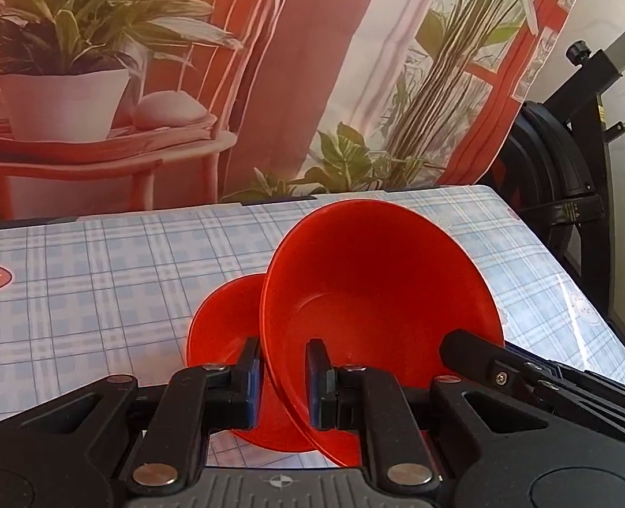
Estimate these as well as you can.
In camera coordinates, pixel x=64, y=197 has a depth of 425 mm.
In camera coordinates, pixel x=73, y=372 has a depth of 222 mm.
In camera coordinates, pixel x=412, y=474 has a depth of 60 mm.
